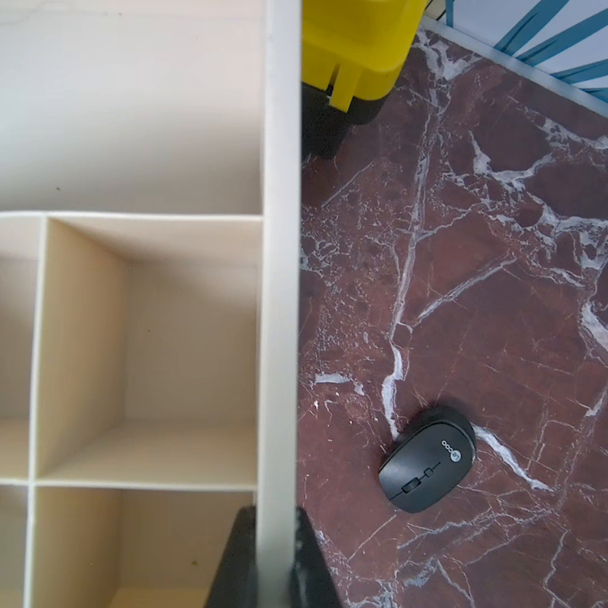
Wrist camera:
<question>Do you need to move left to be aligned with the black mouse? Yes or no?</question>
<answer>No.</answer>
<question>How far from the camera would you say the black mouse is in mm?</question>
<answer>336 mm.</answer>
